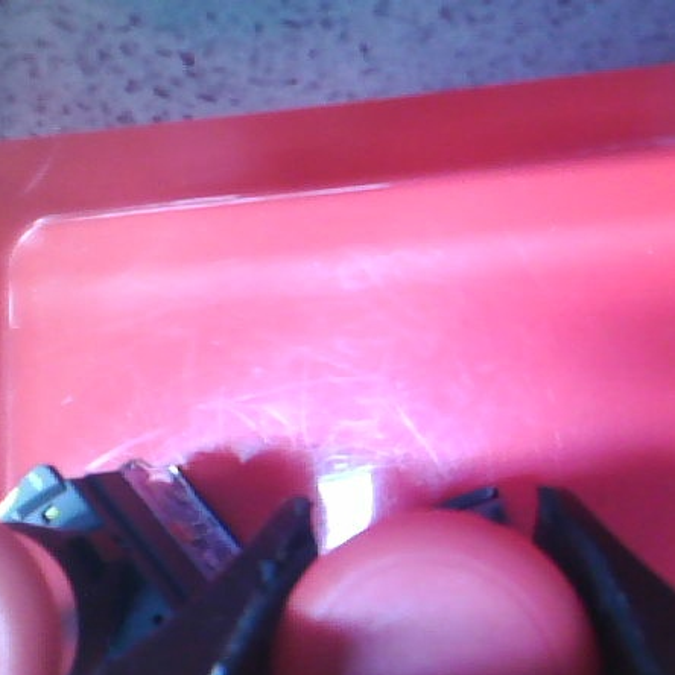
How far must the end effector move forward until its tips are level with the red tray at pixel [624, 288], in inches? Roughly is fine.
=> 2
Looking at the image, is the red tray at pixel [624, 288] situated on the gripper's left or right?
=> right
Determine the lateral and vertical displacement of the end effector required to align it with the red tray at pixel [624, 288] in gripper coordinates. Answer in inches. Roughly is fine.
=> 2 right and 1 up
